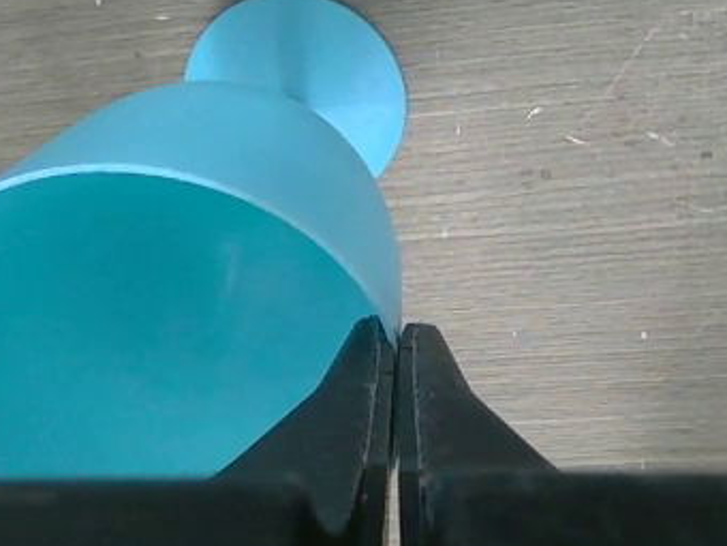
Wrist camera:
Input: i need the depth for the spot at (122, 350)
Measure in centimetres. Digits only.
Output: 18.1
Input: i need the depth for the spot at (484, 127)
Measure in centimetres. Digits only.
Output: 28.1
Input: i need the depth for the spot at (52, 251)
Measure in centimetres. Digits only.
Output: 16.8
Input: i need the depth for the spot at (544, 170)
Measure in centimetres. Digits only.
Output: 28.5
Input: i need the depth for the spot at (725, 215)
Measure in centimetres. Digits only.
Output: 28.4
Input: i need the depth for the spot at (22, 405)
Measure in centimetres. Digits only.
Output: 15.9
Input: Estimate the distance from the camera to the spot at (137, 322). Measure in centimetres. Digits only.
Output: 18.6
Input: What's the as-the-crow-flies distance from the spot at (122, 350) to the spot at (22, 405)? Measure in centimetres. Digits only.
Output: 2.6
